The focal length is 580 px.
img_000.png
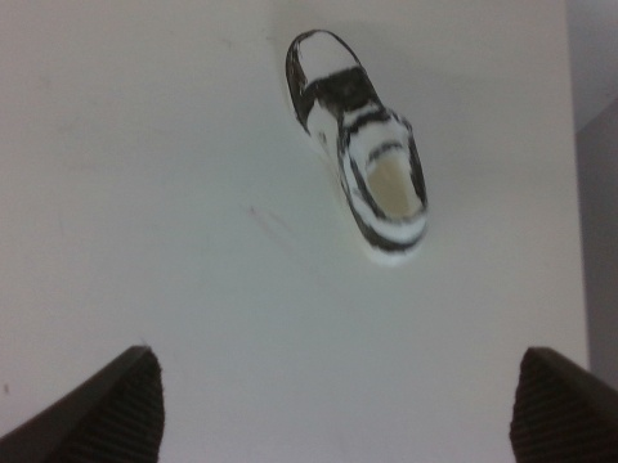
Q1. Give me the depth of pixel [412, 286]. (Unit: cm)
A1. 38.6 centimetres

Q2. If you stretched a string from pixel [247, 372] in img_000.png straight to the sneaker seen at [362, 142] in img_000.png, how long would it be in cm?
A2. 16.0 centimetres

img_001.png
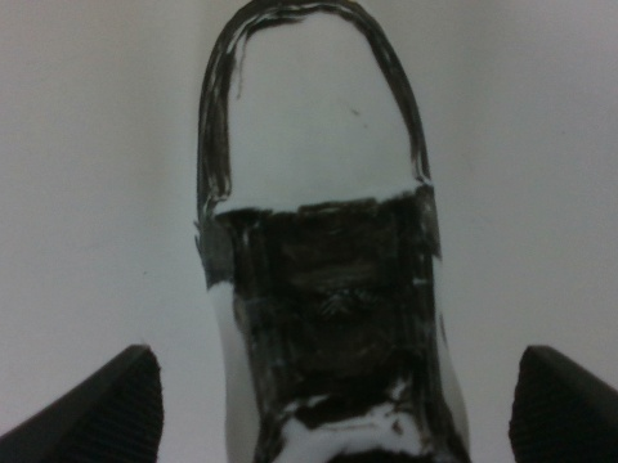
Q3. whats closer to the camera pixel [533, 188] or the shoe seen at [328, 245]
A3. The shoe seen at [328, 245]

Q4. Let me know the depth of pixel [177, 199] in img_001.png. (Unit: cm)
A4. 16.0 centimetres

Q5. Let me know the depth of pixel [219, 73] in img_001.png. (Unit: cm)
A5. 11.3 centimetres

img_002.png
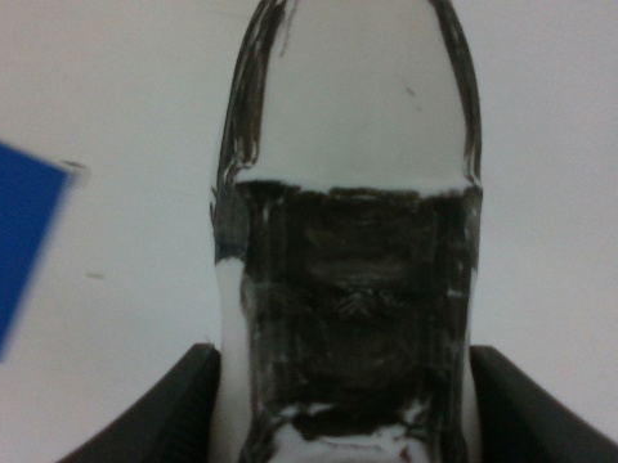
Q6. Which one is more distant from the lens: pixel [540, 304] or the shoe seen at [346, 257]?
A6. Pixel [540, 304]

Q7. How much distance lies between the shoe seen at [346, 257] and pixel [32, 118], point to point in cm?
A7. 24.6 centimetres

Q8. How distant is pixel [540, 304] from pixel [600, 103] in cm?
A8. 10.3 centimetres

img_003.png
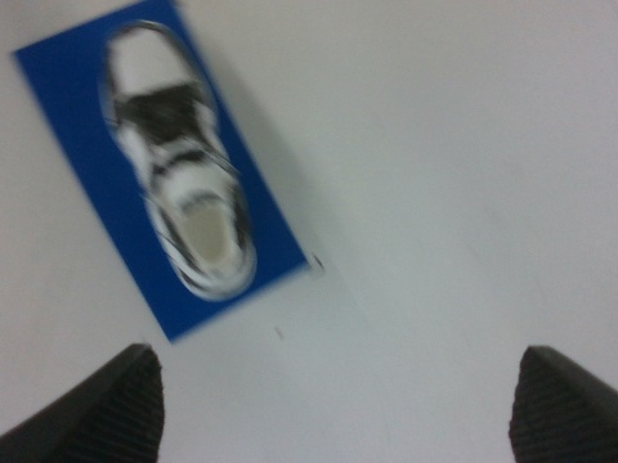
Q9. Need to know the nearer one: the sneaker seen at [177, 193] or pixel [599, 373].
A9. The sneaker seen at [177, 193]

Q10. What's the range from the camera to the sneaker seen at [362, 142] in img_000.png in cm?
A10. 33.6 centimetres

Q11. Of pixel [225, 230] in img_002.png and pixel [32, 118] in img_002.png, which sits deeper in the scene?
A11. Pixel [32, 118] in img_002.png

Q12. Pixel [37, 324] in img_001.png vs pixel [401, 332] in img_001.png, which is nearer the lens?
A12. Pixel [401, 332] in img_001.png

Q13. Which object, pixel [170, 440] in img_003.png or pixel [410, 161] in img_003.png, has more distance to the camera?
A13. Pixel [410, 161] in img_003.png

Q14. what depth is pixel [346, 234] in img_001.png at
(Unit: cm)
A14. 10.5 centimetres

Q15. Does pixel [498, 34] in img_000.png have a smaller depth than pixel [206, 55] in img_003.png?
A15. Nope

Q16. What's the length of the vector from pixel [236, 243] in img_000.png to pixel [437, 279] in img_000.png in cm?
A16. 13.6 centimetres

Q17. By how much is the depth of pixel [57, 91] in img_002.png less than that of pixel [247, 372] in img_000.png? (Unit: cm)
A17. 7.9 centimetres

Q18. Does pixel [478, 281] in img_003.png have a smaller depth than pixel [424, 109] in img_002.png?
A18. Nope

